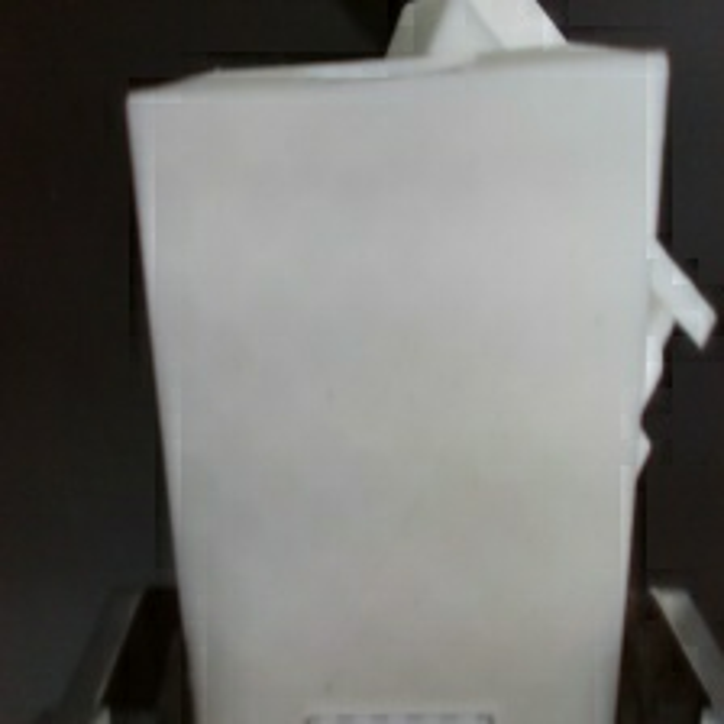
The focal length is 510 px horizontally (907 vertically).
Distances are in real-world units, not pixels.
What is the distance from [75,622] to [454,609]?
26.0cm

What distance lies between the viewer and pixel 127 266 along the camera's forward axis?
22.9cm

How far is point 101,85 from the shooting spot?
214 millimetres

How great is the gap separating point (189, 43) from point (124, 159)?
41mm

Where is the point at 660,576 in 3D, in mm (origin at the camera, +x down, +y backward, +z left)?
(62, -254, -146)

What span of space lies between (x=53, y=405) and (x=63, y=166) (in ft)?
0.215

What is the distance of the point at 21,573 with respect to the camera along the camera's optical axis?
0.260 m

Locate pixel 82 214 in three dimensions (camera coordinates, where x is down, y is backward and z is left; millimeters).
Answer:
(-35, -225, 125)

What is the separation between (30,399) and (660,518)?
11.92 inches

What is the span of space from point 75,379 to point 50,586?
6.9 centimetres

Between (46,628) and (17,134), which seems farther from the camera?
(46,628)

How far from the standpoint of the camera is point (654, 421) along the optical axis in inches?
9.38

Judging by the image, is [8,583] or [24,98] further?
[8,583]

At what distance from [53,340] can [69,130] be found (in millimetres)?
56

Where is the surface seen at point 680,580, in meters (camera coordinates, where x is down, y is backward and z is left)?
(0.063, -0.255, -0.156)

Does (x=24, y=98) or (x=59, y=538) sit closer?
(x=24, y=98)

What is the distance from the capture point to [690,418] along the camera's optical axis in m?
0.238

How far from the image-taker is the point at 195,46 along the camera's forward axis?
211mm

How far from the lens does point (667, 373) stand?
0.234 metres

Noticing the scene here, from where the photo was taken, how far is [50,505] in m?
0.253

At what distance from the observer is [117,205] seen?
0.224 metres
